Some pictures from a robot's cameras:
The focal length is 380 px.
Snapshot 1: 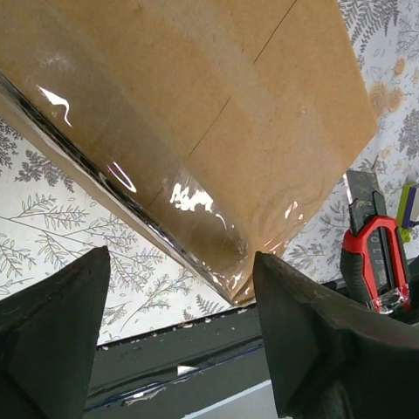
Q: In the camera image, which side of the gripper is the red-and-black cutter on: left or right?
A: right
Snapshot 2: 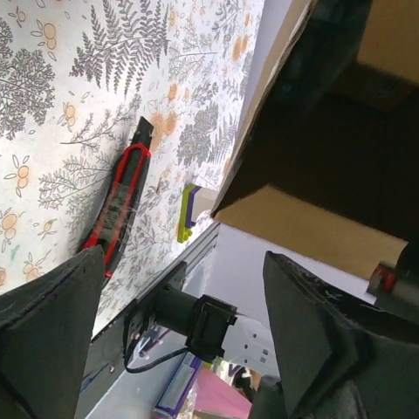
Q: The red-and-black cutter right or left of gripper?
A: left
